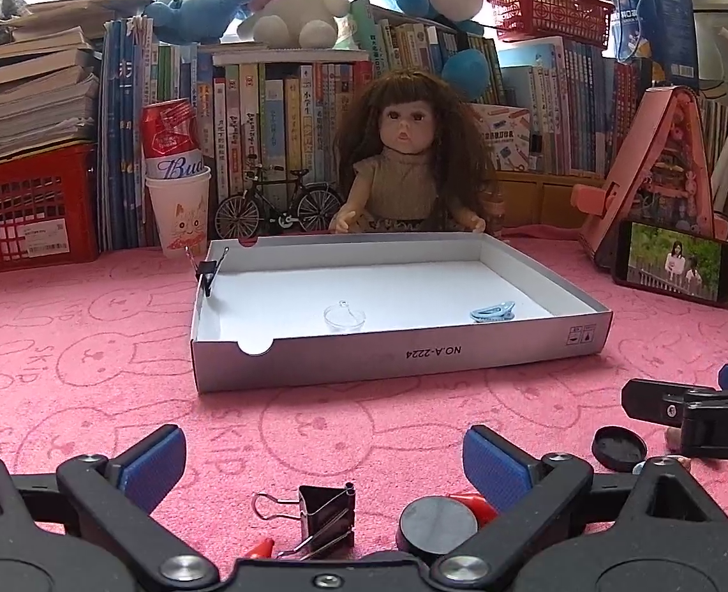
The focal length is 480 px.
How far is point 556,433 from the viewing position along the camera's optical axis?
0.816ft

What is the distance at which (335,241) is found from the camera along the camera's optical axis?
0.492m

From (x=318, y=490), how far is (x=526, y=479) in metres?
0.088

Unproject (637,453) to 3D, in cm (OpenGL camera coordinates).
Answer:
(15.6, -8.6, -22.6)

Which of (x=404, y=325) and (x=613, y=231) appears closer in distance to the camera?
(x=404, y=325)

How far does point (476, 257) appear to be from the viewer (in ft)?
1.749

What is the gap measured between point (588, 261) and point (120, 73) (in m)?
0.633

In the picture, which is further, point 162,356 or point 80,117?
point 80,117

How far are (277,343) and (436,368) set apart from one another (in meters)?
0.104

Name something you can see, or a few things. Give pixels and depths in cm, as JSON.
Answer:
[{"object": "doll", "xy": [411, 168], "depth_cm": 54.7}, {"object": "black binder clip", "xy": [326, 516], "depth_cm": 16.0}, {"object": "black round disc", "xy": [438, 527], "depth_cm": 17.5}, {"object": "shallow white box lid", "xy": [395, 360], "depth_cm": 29.2}, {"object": "can", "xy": [171, 134], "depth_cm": 45.8}, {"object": "toy bicycle", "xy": [277, 207], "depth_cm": 61.2}]

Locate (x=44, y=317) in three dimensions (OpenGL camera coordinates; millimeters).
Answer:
(-284, -17, -357)

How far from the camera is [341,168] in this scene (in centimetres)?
57.9

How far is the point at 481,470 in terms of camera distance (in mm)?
121

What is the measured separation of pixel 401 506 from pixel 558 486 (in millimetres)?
131

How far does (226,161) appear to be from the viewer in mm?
582

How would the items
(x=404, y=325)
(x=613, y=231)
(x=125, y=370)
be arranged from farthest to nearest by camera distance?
(x=613, y=231) → (x=404, y=325) → (x=125, y=370)

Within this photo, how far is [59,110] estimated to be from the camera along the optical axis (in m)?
0.440

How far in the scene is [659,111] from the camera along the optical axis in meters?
0.467
